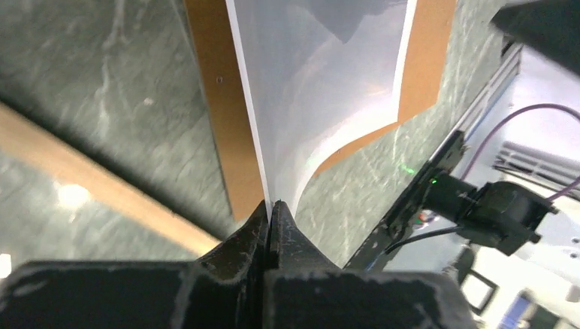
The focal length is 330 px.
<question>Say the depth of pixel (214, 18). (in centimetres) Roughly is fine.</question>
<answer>Approximately 19 cm</answer>
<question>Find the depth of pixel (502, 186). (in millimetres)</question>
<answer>Approximately 427 mm</answer>
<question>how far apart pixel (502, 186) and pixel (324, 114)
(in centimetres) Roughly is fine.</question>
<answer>Approximately 30 cm</answer>
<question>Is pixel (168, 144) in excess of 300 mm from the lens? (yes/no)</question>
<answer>No</answer>
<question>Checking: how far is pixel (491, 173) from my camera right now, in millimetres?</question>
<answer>Approximately 765 mm</answer>
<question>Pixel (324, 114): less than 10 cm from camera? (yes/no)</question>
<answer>No</answer>
